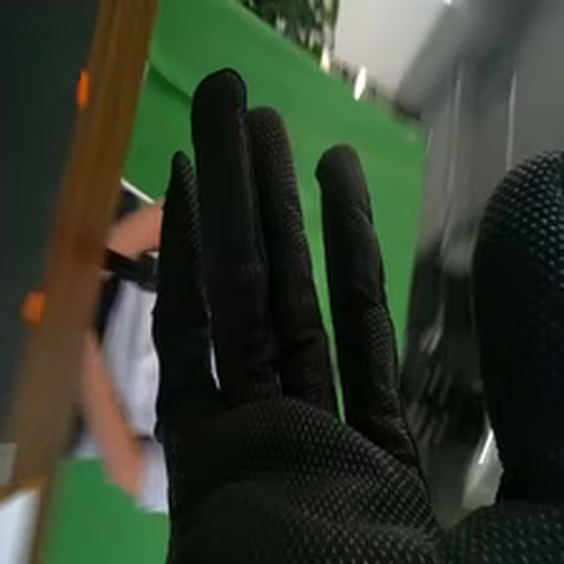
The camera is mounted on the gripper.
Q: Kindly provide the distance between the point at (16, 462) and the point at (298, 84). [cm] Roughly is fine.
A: I get 121 centimeters.
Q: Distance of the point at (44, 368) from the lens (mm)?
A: Around 312 millimeters.
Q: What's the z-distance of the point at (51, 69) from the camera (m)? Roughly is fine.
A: 0.26 meters from the camera.
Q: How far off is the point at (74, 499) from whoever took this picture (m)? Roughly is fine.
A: Roughly 0.95 meters.
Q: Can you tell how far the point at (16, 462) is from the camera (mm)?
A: It's roughly 300 millimeters from the lens.
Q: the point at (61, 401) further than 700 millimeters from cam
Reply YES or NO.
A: NO
